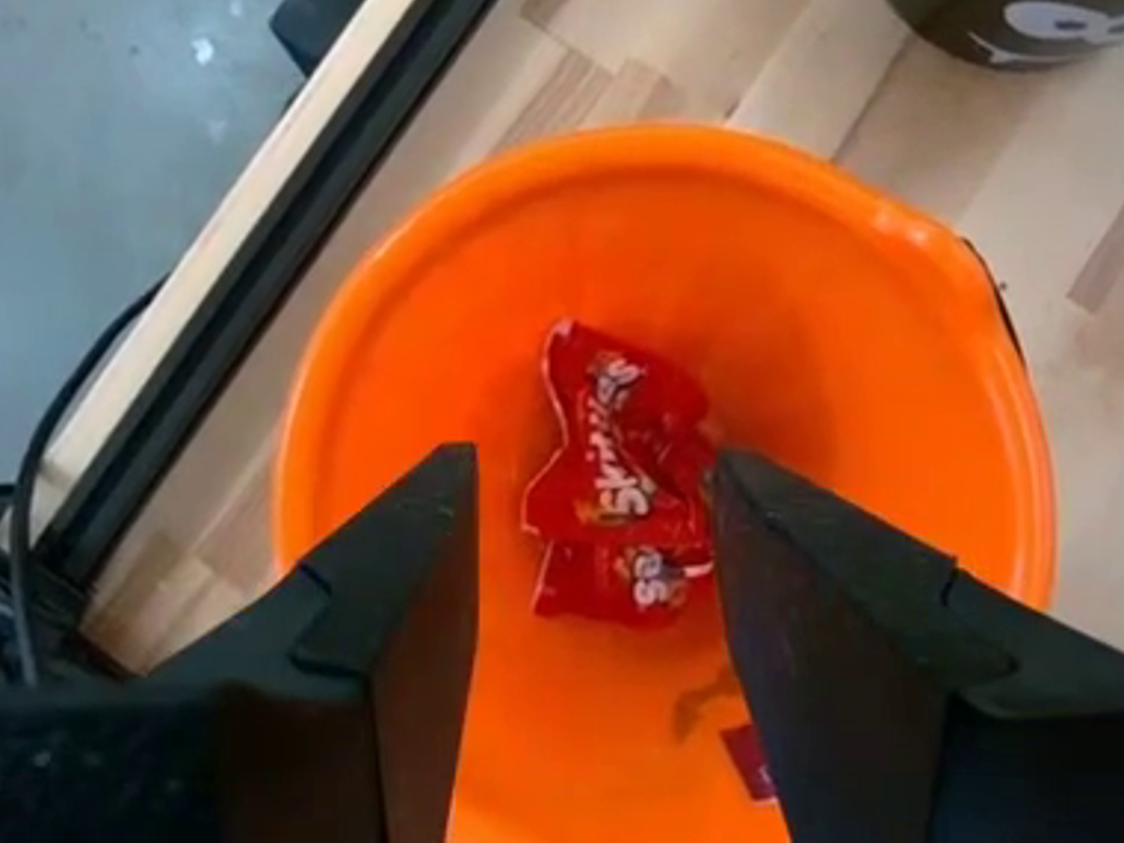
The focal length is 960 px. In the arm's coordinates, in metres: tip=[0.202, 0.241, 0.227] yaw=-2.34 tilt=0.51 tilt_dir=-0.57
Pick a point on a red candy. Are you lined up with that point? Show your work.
Red candy: at (616, 516)
Where the gripper would land: (619, 475)
Gap right in the image ≈ -0.002 m
Gap up in the image ≈ -0.013 m
Image right, in the arm's axes = (cos(yaw), sin(yaw)) = (cos(-2.34), sin(-2.34)) = (-0.696, -0.718)
Image up, in the arm's axes = (-sin(yaw), cos(yaw)) = (0.718, -0.696)
Move = gap right · image right + gap up · image up = -0.002 · (-0.696, -0.718) + (-0.013) · (0.718, -0.696) = (-0.008, 0.010) m
Goal = tip + move = (0.202, 0.241) + (-0.008, 0.010) = (0.194, 0.251) m
Length of the move = √((-0.008)² + 0.010²) = 0.013 m
Lined up (within 0.02 m)? 0.013 < 0.02, so yes
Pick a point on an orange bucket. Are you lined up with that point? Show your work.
Orange bucket: at (675, 235)
Where the gripper would land: (619, 475)
Gap right in the image ≈ 0.017 m
Gap up in the image ≈ 0.061 m
Image right, in the arm's axes = (cos(yaw), sin(yaw)) = (cos(-2.34), sin(-2.34)) = (-0.696, -0.718)
Image up, in the arm's axes = (-sin(yaw), cos(yaw)) = (0.718, -0.696)
Move = gap right · image right + gap up · image up = 0.017 · (-0.696, -0.718) + 0.061 · (0.718, -0.696) = (0.032, -0.055) m
Goal = tip + move = (0.202, 0.241) + (0.032, -0.055) = (0.234, 0.186) m
Length of the move = √(0.032² + (-0.055)²) = 0.064 m
Lined up (within 0.02 m)? 0.064 ≥ 0.02, so no
